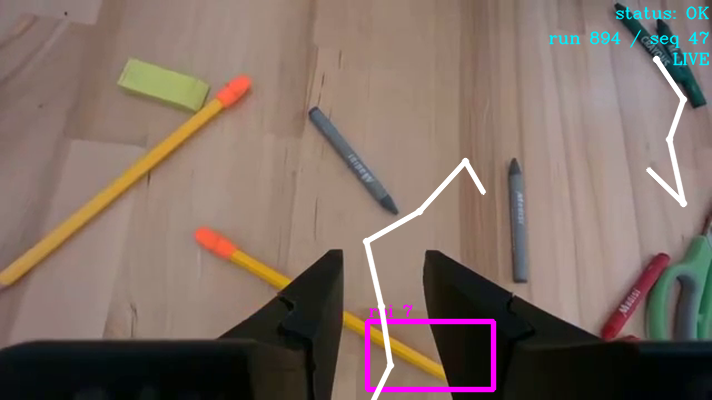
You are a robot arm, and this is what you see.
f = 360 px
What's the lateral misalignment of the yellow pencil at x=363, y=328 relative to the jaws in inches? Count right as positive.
-0.2
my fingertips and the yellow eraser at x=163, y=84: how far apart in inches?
7.6
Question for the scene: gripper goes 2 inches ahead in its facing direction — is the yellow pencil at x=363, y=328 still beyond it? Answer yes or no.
yes
